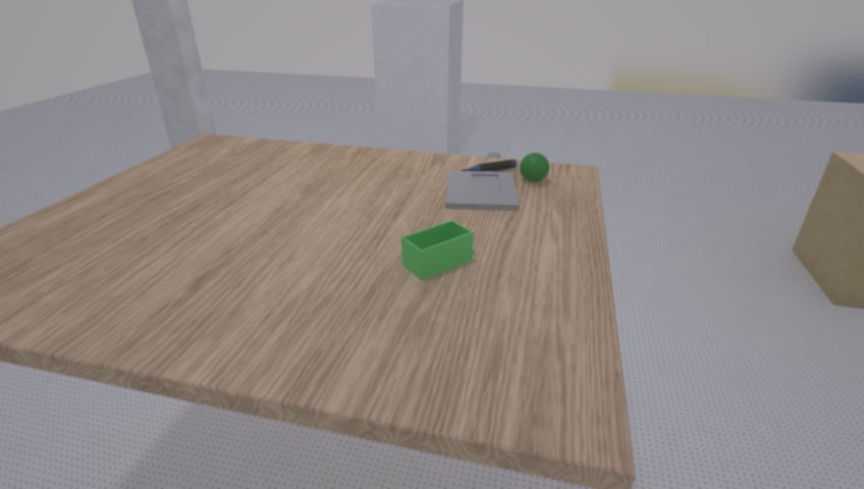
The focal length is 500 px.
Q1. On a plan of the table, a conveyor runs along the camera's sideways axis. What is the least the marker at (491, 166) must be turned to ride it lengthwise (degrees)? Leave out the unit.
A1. 21

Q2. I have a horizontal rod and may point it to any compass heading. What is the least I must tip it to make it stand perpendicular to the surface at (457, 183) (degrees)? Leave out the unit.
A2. 90

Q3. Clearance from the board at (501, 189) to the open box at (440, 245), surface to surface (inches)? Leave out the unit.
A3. 5.2

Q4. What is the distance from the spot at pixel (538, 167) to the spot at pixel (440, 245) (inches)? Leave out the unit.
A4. 14.0

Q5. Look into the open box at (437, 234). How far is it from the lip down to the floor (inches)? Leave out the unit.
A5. 1.7

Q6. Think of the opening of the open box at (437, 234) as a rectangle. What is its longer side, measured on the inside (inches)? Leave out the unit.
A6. 3.3

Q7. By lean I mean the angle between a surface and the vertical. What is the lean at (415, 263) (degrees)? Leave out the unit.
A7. 0

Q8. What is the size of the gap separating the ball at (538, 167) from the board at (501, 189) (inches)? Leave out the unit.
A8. 0.6

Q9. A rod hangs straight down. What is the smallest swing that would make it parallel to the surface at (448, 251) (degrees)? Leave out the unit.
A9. 0

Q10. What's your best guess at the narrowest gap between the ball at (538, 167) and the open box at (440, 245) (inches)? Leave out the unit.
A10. 11.0

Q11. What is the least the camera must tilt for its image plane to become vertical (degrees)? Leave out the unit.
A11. 30

